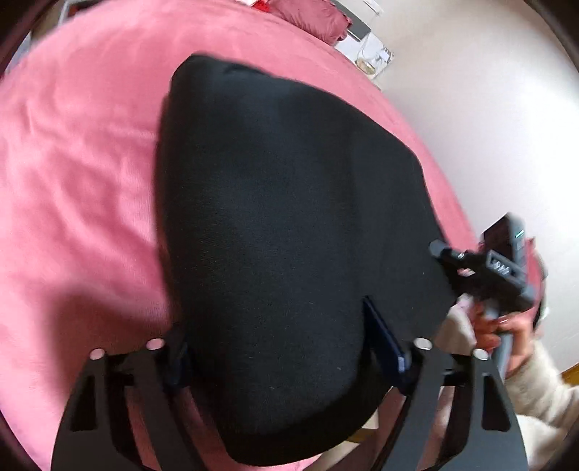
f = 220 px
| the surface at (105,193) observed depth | 3.7 inches |
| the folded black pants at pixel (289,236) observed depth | 4.0 inches |
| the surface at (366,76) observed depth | 46.5 inches |
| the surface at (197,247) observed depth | 3.4 inches |
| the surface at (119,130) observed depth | 4.3 inches |
